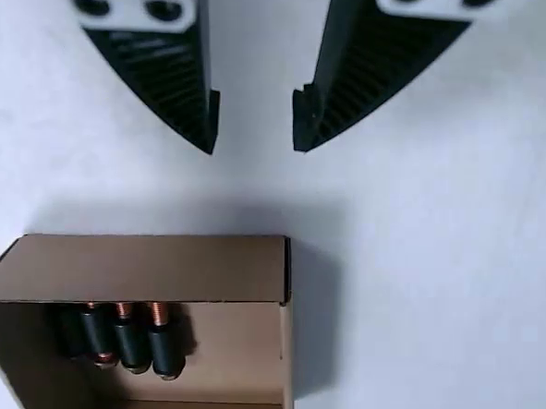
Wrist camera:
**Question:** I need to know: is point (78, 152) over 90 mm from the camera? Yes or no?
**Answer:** Yes

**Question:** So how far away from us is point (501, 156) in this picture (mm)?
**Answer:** The camera is 201 mm from point (501, 156).

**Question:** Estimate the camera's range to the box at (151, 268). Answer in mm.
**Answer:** Approximately 211 mm.

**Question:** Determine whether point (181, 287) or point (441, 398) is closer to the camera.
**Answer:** That would be point (181, 287).

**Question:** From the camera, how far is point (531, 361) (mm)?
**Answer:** About 287 mm from the camera.

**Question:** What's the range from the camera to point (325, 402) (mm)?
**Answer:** 323 mm.

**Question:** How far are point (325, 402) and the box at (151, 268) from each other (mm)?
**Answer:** ~194 mm

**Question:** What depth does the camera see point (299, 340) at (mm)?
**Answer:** Approximately 284 mm.

